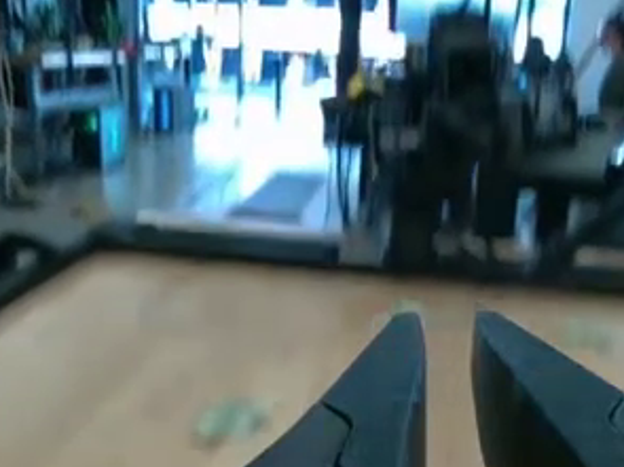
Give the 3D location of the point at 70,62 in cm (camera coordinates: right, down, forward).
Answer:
(-160.2, -115.3, 473.1)

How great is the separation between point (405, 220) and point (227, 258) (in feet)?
0.680

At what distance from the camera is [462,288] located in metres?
0.739

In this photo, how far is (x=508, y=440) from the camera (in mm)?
84

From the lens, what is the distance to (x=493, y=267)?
0.745 meters

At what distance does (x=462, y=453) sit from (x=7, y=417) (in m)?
0.299

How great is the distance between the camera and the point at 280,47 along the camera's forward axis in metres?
4.890

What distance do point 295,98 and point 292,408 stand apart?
14.755 ft

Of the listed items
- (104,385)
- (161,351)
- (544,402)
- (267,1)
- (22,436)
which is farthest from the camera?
(267,1)

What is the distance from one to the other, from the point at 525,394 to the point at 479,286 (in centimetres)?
68.4

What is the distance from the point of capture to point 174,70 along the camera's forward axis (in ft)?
16.012

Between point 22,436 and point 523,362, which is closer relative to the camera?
point 523,362

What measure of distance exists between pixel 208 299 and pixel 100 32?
4.509 metres

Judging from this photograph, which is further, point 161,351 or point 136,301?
point 136,301

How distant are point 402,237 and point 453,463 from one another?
36.2 cm

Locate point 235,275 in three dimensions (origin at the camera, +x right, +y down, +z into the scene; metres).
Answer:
(-0.080, 0.045, 0.753)

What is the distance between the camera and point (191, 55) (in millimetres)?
4859

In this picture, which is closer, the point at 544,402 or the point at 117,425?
the point at 544,402

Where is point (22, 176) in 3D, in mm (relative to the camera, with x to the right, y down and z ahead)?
(-1855, -373, 4607)

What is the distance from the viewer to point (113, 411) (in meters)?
0.484

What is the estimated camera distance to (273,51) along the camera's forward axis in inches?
191.26

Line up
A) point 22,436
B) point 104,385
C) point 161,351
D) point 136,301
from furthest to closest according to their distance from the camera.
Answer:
point 136,301 → point 161,351 → point 104,385 → point 22,436

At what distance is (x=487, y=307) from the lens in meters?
0.687
